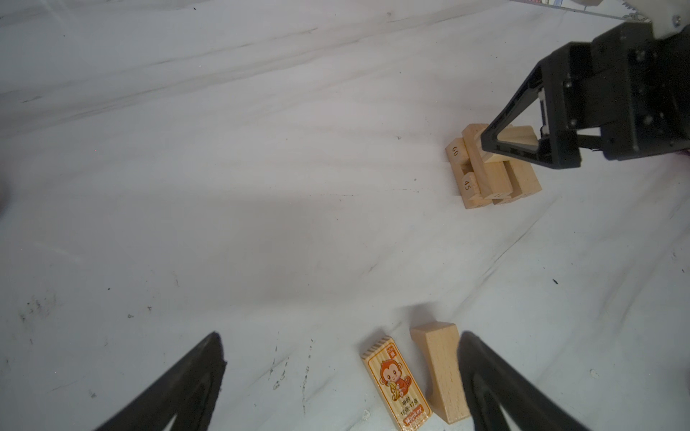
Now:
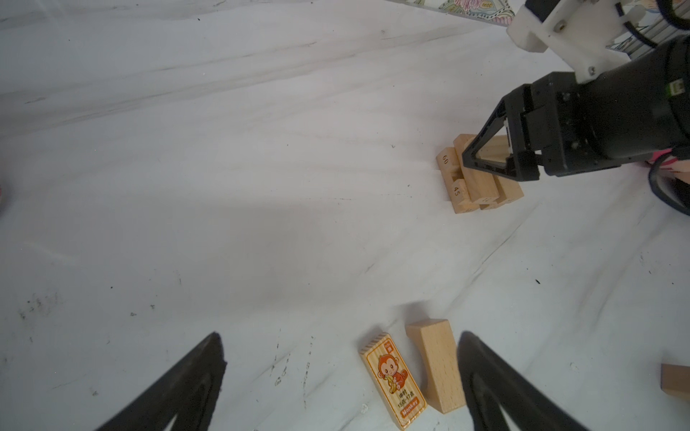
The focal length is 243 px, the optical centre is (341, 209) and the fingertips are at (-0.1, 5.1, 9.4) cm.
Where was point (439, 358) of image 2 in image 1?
[445, 365]
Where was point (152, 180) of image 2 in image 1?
[150, 178]
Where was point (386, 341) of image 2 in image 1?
[389, 345]
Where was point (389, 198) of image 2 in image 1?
[394, 194]
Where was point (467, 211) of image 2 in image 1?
[478, 206]
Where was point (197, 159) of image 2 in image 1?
[196, 155]
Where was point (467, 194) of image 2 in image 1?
[477, 188]
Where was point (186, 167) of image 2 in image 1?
[184, 164]
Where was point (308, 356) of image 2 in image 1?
[307, 360]
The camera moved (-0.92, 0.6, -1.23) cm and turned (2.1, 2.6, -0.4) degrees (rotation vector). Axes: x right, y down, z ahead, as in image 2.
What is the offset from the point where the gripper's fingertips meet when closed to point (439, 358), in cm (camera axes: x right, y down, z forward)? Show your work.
Match in image 1: (445, 365)
Lens distortion: small
Corrected for the turn = (445, 365) rotated by (-2.1, -2.6, 0.4) degrees = (433, 376)
Shift in y = 376 - 358 = 18 px
Pixels from centre = 376 - 209 = 167 px
Depth = (focal length * move down - pixels from centre * move ahead) / shift = (243 * 0.6 - 167 * (-1.23)) / 18 = (145.8 - (-205.41)) / 18 = 351.21 / 18 = 19.5 cm
Right of the camera ≈ 7.9 cm
Down from the camera ≈ 11.3 cm
From the fingertips = (right, down, depth) - fingertips = (7.9, 11.3, 19.5) - (-0.1, 5.1, 9.4) = (8.0, 6.2, 10.1) cm
If I closed now, would that point be between the fingertips? no
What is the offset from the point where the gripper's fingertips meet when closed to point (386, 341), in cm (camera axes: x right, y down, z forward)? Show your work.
Match in image 1: (389, 345)
Lens distortion: small
Corrected for the turn = (389, 345) rotated by (-2.1, -2.6, 0.4) degrees = (378, 356)
Shift in y = 356 - 341 = 15 px
Pixels from centre = 356 - 209 = 147 px
Depth = (focal length * move down - pixels from centre * move ahead) / shift = (243 * 0.6 - 147 * (-1.23)) / 15 = (145.8 - (-180.81)) / 15 = 326.61 / 15 = 21.8 cm
Right of the camera ≈ 4.0 cm
Down from the camera ≈ 11.1 cm
From the fingertips = (right, down, depth) - fingertips = (4.0, 11.1, 21.8) - (-0.1, 5.1, 9.4) = (4.1, 6.0, 12.4) cm
If I closed now, would that point be between the fingertips? no
